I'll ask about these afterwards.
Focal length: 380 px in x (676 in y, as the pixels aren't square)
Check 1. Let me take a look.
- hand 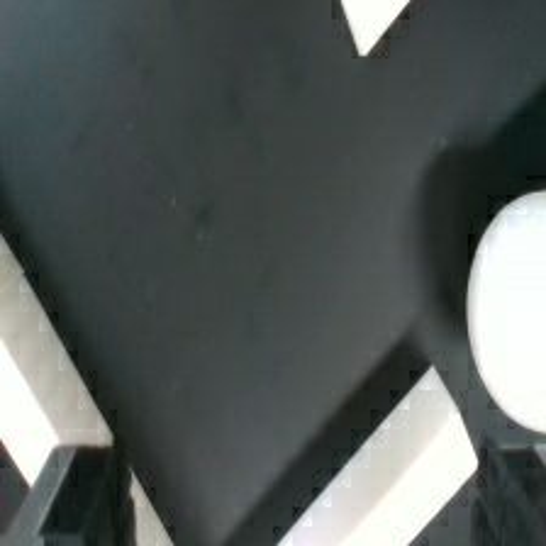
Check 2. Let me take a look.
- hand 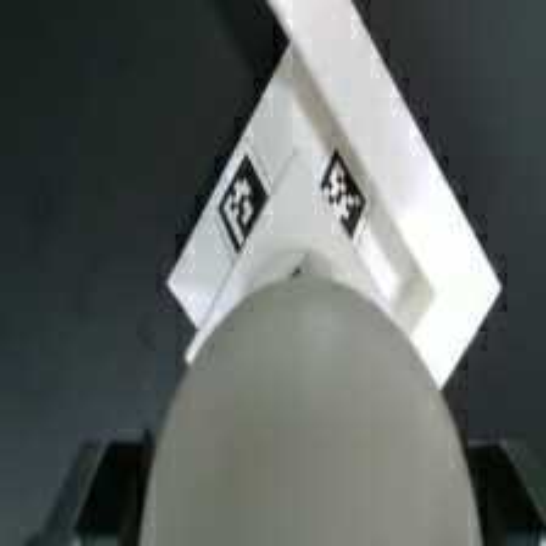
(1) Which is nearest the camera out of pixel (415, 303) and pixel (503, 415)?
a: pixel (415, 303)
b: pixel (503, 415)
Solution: a
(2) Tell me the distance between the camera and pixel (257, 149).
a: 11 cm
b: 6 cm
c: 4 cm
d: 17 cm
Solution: d
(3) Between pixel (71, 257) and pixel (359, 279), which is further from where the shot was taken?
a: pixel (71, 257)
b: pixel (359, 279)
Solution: a
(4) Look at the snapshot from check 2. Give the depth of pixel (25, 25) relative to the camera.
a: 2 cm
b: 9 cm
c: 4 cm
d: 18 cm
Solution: d
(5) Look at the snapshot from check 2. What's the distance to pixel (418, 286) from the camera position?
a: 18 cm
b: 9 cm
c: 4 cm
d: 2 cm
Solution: a
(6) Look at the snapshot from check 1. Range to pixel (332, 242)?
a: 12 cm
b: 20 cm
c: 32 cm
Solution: b
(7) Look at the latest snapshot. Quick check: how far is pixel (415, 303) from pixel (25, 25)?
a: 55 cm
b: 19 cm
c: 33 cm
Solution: b
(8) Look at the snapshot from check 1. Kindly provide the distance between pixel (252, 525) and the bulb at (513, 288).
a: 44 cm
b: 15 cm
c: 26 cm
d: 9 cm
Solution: b
